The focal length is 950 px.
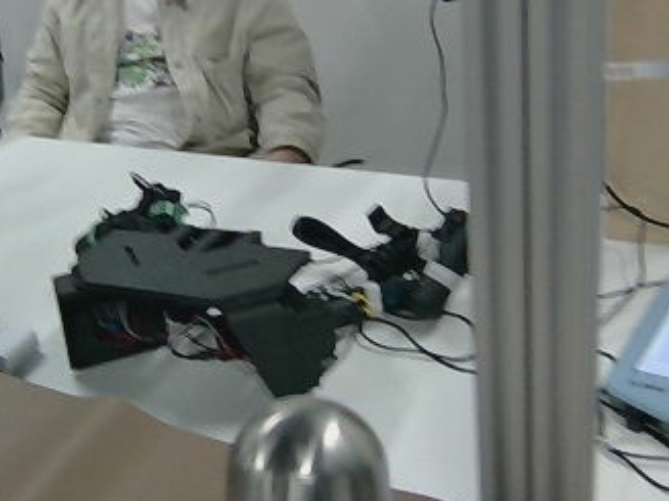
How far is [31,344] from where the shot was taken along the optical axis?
1038 mm

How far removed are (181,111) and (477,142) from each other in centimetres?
144.1

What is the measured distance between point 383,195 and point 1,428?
2.261ft

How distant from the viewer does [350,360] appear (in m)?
0.998

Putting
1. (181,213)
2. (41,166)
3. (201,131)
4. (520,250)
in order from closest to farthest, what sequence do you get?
1. (520,250)
2. (181,213)
3. (41,166)
4. (201,131)

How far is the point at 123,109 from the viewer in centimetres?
186.6

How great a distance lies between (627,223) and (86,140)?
112.2cm

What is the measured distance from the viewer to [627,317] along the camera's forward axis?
1.008 meters

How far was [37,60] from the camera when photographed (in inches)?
77.26

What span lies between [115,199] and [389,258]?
0.537 metres

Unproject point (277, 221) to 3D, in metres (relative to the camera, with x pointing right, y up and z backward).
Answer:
(-0.078, 0.039, -1.280)

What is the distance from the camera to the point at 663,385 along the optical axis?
2.869ft

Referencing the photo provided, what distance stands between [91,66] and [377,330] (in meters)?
1.109

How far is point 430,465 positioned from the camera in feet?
2.802

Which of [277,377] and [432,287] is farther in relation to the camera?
[432,287]

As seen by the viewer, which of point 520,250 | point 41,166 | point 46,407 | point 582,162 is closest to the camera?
point 582,162

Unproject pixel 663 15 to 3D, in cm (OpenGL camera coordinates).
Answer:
(34.7, 25.1, -103.3)

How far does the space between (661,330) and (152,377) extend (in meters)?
0.507

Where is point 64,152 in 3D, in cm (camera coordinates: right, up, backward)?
(-47.8, 17.3, -163.3)

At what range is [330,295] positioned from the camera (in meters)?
0.980

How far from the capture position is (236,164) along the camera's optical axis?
1.487 m

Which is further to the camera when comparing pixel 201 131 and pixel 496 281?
pixel 201 131
